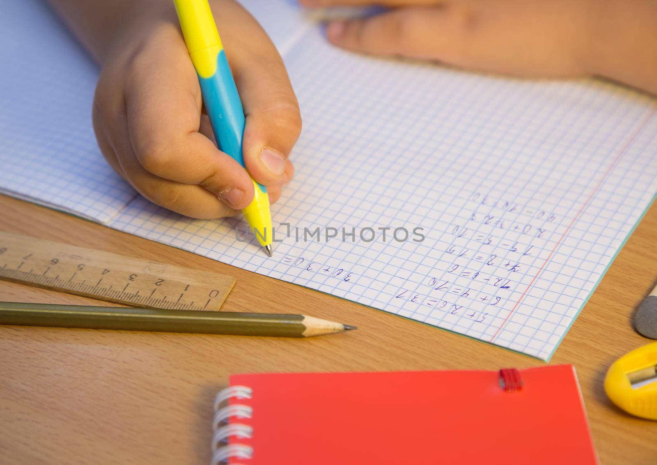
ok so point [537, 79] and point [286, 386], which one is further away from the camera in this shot point [537, 79]
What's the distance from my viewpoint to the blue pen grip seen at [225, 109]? 347 mm
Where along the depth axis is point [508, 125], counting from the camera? 412 mm
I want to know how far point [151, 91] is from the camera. 344 mm
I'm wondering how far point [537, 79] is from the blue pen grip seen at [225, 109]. 159 mm
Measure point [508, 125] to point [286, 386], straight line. 165 mm
